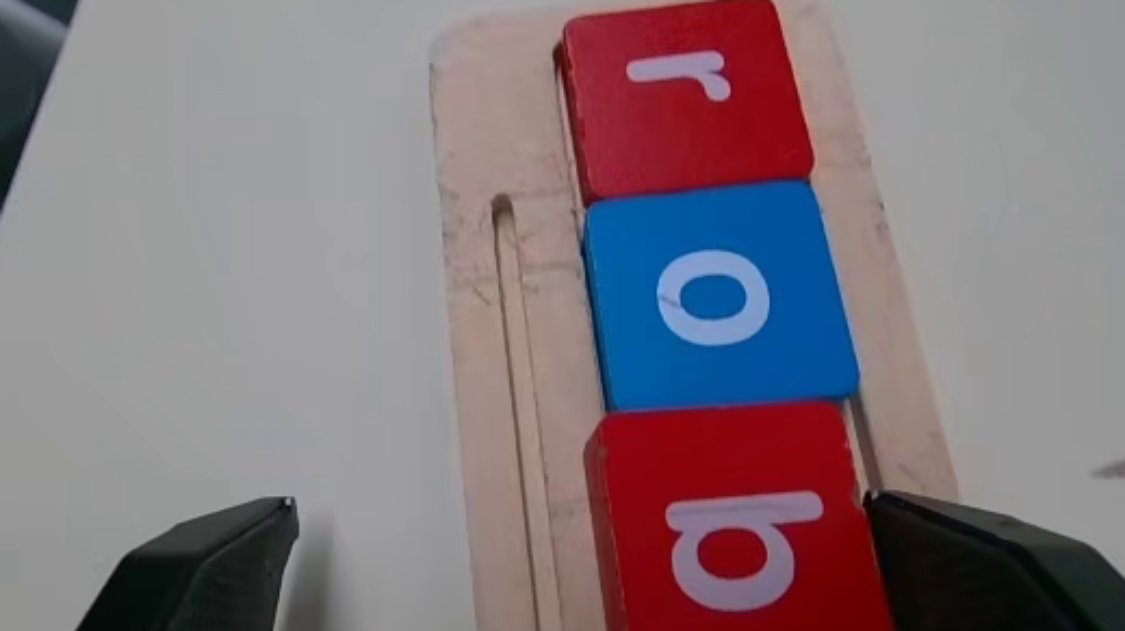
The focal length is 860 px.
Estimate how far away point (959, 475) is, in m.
0.12
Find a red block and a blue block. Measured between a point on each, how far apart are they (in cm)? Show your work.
Red block: at (731, 530), depth ≈ 9.8 cm
Blue block: at (712, 282), depth ≈ 11.0 cm
Gap in the image plane ≈ 3.1 cm
Depth gap = 11.0 - 9.8 = 1.2 cm
Total distance = sqrt(gap in the image plane^2 + depth gap^2) = sqrt(3.1^2 + 1.2^2) = 3.3 cm
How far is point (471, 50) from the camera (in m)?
0.13
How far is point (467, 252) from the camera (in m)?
0.12
